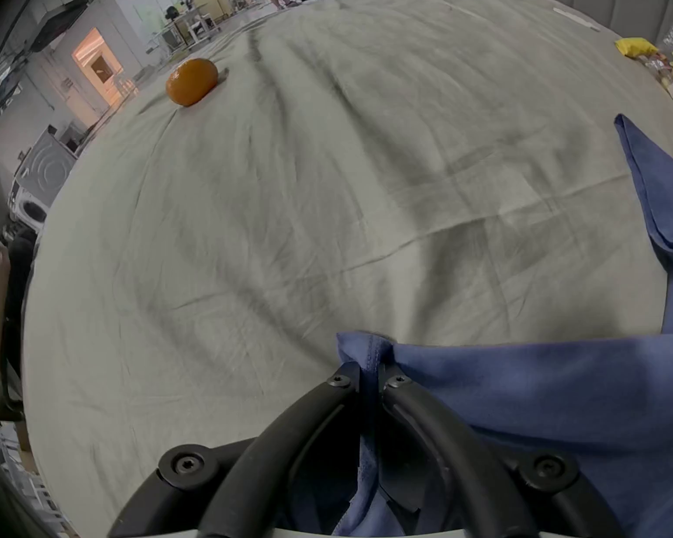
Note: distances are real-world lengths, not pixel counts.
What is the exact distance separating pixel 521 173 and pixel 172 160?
283 mm

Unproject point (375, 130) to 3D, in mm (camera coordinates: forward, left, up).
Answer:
(137, -22, 86)

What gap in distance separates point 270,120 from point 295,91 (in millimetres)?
40

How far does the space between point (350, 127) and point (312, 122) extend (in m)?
0.03

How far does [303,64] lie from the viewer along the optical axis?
20.1 cm

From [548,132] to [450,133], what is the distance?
7.5cm

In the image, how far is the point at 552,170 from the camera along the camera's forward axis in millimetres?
99

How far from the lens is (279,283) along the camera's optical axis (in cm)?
11.7

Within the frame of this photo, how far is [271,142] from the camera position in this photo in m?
0.16

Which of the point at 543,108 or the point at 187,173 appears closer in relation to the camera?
the point at 543,108

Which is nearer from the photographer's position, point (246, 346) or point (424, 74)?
point (246, 346)

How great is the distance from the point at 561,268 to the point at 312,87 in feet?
0.73

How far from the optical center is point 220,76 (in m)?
0.26

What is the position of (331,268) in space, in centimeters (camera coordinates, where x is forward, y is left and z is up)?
(11.6, 0.2, 0.0)

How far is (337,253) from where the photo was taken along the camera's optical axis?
118mm

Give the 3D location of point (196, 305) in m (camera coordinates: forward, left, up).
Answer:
(0.126, 0.079, -0.020)

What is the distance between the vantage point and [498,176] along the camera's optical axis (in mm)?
107

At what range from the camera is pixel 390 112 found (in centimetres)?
14.1

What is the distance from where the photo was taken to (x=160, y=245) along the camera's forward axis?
0.15 meters

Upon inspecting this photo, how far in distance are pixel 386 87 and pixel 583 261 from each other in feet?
0.58
